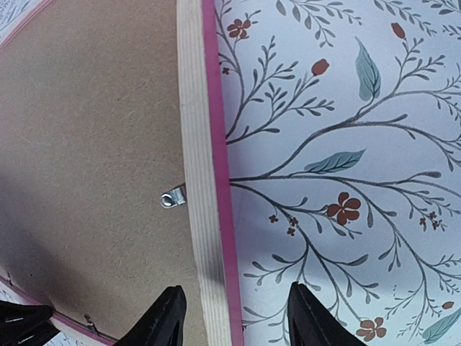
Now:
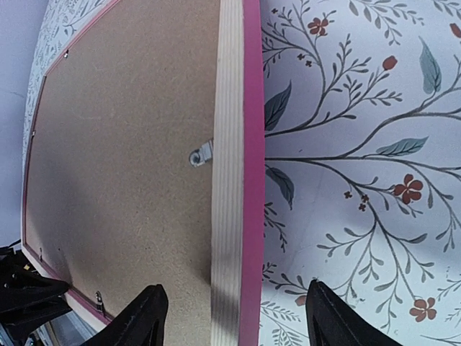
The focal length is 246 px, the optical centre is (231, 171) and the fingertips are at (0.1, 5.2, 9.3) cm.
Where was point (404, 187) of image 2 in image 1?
[339, 206]
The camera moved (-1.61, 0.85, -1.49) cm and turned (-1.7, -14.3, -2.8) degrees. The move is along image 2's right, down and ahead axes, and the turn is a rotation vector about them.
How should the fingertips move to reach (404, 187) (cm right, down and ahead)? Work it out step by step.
Same point in image 1: (339, 206)
Lens distortion: noticeable, but triangulation still works here
With the camera's turn undone = (339, 206) rotated by (1.7, 14.3, 2.8) degrees = (420, 211)
Parallax in y = 211 - 187 = 24 px
Pixels from centre = 211 - 171 = 40 px
Depth = (focal length · move down - pixels from centre · move ahead) / parallax = (246 · 0.85 - 40 · (-1.49)) / 24 = (209.1 - (-59.6)) / 24 = 268.7 / 24 = 11.2 cm
Right of the camera ≈ 9.5 cm
Down from the camera ≈ 0.8 cm
From the fingertips = (right, down, depth) - fingertips = (9.5, 0.8, 11.2) - (0.1, 5.2, 9.3) = (9.4, -4.4, 1.9) cm
If I closed now, would that point be between the fingertips? no
